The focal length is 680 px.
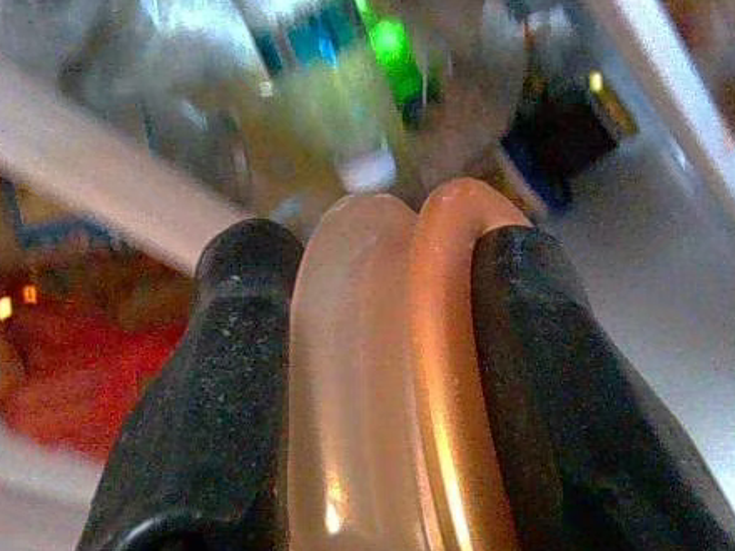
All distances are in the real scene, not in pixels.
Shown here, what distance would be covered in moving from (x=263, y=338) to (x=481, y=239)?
0.109 ft

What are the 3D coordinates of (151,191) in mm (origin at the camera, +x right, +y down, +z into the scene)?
(-77, -30, 239)

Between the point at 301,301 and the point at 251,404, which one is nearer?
the point at 251,404

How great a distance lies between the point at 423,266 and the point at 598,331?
0.02m

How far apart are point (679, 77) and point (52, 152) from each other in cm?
19.1

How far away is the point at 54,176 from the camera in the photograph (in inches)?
8.42

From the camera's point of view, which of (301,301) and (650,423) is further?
(301,301)

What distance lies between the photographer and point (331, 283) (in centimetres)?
8.7

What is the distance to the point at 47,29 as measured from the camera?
0.28 m

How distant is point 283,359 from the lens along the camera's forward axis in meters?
0.07

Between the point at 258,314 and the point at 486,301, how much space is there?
2.5cm

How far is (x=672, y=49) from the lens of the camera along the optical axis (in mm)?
185

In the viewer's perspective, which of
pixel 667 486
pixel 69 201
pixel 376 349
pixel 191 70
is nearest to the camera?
pixel 667 486

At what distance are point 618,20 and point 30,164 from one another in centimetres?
17.8

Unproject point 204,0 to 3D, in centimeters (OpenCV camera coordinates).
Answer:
(-8.2, -13.9, 33.2)

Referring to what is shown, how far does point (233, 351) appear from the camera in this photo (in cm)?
6.8

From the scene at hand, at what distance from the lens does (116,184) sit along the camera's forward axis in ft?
0.75

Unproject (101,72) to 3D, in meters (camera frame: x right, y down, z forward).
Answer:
(-0.134, -0.102, 0.329)

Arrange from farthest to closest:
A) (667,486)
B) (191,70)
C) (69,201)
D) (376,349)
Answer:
(191,70), (69,201), (376,349), (667,486)

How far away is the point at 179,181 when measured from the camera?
0.25 metres

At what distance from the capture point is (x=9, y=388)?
0.36m

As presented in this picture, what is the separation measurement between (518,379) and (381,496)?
0.02 meters

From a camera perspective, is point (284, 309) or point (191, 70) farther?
point (191, 70)
